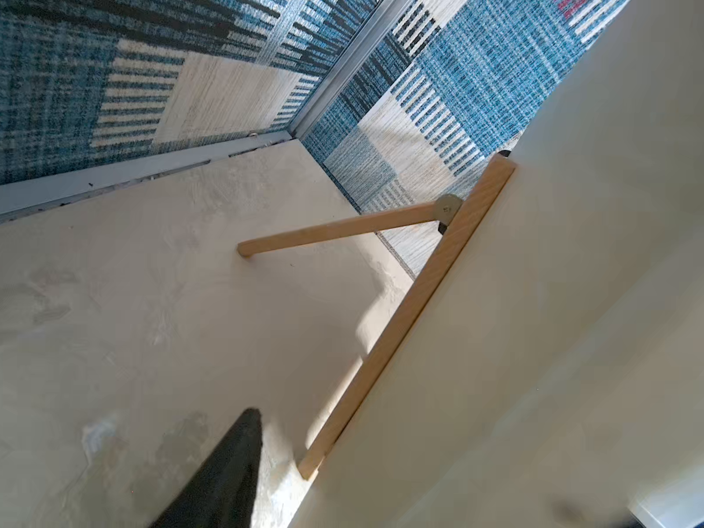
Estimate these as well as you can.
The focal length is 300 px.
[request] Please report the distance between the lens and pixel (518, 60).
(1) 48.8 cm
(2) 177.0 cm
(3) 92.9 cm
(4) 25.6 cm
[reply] 1
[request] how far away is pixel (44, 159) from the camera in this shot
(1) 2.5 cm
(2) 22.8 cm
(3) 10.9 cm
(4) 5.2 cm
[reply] 2
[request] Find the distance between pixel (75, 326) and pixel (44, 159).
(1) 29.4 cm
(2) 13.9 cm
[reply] 2
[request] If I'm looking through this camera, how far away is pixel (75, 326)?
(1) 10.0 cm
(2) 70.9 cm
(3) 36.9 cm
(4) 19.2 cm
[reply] 4
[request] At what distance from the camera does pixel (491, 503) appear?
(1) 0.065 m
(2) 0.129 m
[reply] 1
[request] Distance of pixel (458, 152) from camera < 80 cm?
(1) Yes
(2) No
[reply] 1
